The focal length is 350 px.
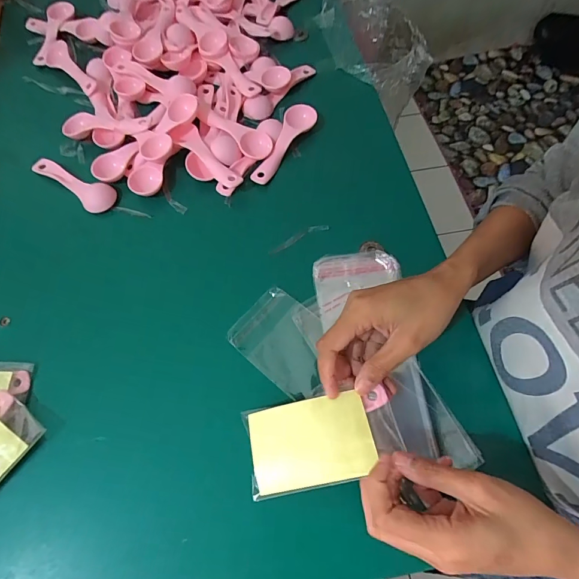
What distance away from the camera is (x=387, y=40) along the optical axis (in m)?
0.500

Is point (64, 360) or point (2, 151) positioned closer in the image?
point (64, 360)

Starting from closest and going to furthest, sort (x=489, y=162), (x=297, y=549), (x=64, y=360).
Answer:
(x=297, y=549) < (x=64, y=360) < (x=489, y=162)

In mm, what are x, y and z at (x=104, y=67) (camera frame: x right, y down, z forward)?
(-232, -275, 442)

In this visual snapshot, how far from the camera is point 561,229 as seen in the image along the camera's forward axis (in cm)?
27.3

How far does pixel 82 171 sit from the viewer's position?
39.8 centimetres

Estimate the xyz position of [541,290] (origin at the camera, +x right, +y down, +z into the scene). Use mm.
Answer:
(169, 2, 250)

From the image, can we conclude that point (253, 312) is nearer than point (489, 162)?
Yes

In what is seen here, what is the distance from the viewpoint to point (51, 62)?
0.449 metres

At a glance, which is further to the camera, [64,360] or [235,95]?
[235,95]

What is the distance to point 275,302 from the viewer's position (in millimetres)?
333

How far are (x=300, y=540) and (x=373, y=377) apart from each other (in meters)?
0.136

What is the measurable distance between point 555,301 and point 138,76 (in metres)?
0.476

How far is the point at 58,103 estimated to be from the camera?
43.4 cm

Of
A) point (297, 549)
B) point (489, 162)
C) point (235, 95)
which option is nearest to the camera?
point (297, 549)

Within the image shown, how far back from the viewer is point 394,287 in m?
0.269

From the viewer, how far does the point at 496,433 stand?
0.984 feet

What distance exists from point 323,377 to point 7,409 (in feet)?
0.856

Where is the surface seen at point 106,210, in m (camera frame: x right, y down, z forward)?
(-0.197, -0.083, 0.372)

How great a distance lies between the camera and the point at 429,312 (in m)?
0.259

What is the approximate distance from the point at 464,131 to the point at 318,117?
50.15 inches

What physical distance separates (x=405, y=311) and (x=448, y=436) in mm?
121

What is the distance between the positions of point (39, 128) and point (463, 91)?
5.130 feet
